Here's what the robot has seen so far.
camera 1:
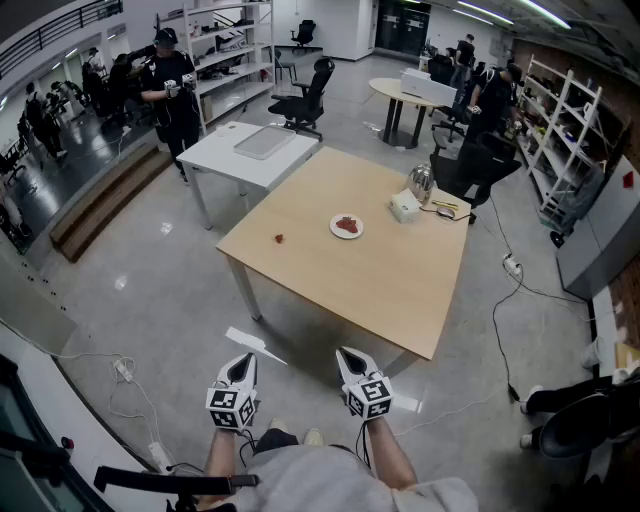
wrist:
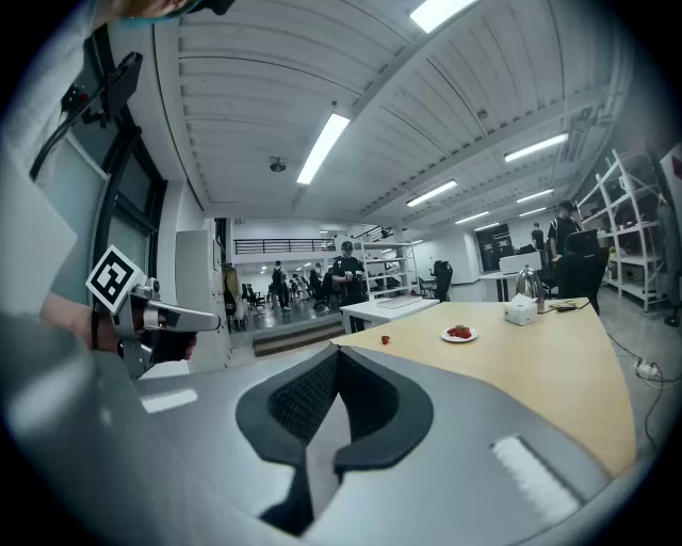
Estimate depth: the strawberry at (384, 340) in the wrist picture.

0.64 m.

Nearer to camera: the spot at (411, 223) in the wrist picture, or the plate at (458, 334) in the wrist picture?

The plate at (458, 334) in the wrist picture.

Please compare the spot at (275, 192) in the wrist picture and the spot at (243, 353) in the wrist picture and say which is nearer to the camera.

The spot at (243, 353) in the wrist picture.

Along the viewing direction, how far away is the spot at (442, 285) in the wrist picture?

2.30 m.

